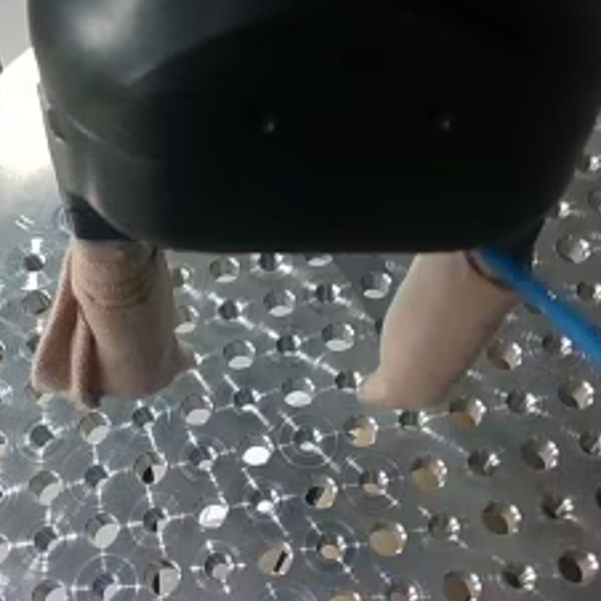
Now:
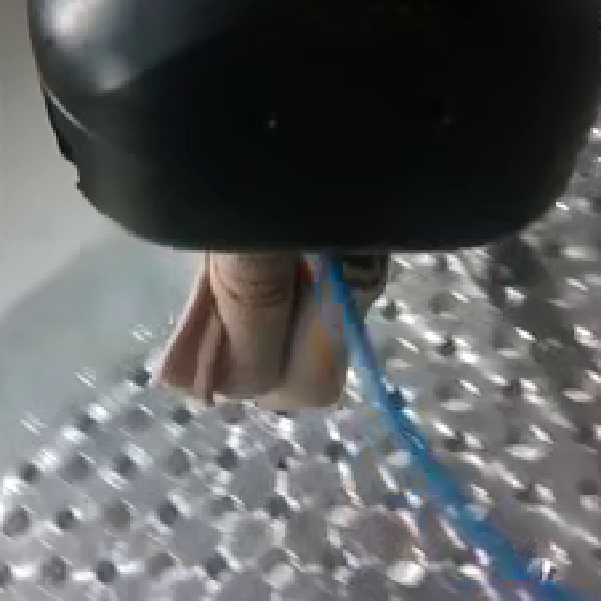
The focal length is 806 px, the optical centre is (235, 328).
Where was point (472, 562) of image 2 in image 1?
[311, 440]
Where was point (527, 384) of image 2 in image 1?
[341, 287]
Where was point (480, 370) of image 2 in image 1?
[301, 279]
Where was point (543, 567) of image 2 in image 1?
[366, 436]
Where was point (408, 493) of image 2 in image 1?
[253, 390]
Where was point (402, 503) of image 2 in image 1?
[250, 400]
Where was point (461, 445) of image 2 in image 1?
[292, 344]
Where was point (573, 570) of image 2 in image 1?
[388, 435]
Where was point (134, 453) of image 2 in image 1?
out of view
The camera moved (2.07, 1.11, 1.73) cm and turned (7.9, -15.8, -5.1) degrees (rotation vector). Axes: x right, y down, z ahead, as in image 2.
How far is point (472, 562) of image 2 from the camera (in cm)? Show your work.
Match in image 1: (311, 440)
Lens distortion: small
With the camera's turn undone = (311, 440) rotated by (-7.9, 15.8, 5.1) degrees = (537, 586)
Shift in x = 537 - 472 = 65 px
Pixels from centre = 537 - 235 = 302 px
Depth = (focal length × move right - pixels from centre × move ahead) / shift = (806 × 2.07 - 302 × 1.73) / 65 = (1668.42 - 522.46) / 65 = 1145.96 / 65 = 17.6 cm
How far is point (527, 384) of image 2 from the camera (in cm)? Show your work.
Match in image 1: (341, 287)
Lens distortion: small
With the camera's turn undone = (341, 287) rotated by (-7.9, 15.8, 5.1) degrees = (581, 421)
Shift in x = 581 - 527 = 54 px
Pixels from centre = 581 - 235 = 346 px
Depth = (focal length × move right - pixels from centre × move ahead) / shift = (806 × 2.07 - 346 × 1.73) / 54 = (1668.42 - 598.58) / 54 = 1069.84 / 54 = 19.8 cm
